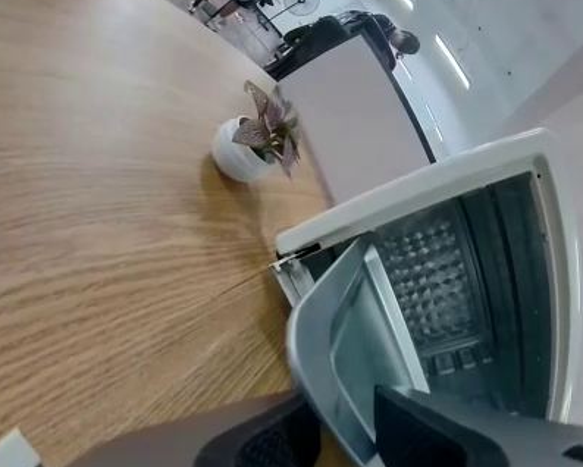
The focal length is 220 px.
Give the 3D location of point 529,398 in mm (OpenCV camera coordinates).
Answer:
(300, 203, 128)

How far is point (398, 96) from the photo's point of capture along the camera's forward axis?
0.43 m

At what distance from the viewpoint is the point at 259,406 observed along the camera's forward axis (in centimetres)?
6.6

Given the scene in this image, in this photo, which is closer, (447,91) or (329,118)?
(329,118)

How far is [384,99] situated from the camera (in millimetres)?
448

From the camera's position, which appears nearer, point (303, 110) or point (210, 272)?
point (210, 272)

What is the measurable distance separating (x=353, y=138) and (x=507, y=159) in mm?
406

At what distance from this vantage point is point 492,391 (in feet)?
0.61

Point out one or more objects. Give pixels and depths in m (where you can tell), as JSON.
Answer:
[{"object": "open oven", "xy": [486, 260], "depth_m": 0.263}, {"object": "small potted plant", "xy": [254, 144], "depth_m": 0.172}, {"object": "table", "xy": [44, 231]}]

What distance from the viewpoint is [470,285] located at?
32.0cm

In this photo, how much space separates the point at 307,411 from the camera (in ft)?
0.23

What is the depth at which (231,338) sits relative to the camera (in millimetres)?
145

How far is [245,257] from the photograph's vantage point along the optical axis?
0.20 m

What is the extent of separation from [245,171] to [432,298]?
38.9 cm

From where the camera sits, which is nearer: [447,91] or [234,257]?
[234,257]

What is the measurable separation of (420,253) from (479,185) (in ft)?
0.87

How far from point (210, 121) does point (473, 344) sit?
1.823 feet

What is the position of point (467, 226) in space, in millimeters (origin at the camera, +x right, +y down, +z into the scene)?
(273, -22, 283)
